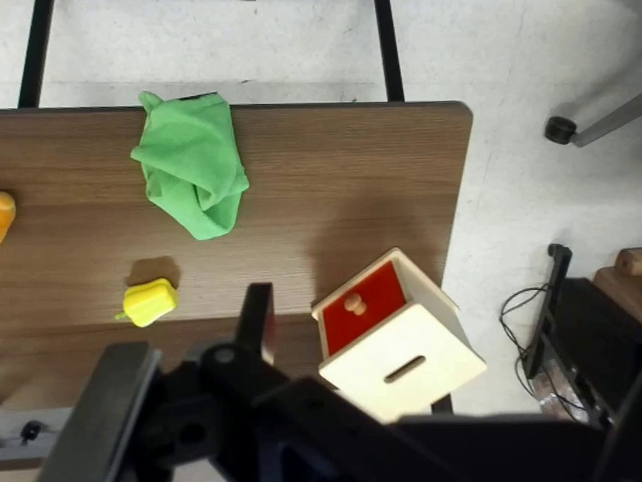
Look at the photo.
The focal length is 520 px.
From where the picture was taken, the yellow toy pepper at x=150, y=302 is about 25.1 in away.
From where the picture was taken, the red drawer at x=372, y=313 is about 22.2 in away.
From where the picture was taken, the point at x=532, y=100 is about 49.6 in away.
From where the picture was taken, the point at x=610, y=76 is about 48.7 in away.
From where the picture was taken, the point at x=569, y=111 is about 50.5 in away.
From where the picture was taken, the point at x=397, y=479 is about 2.8 in away.
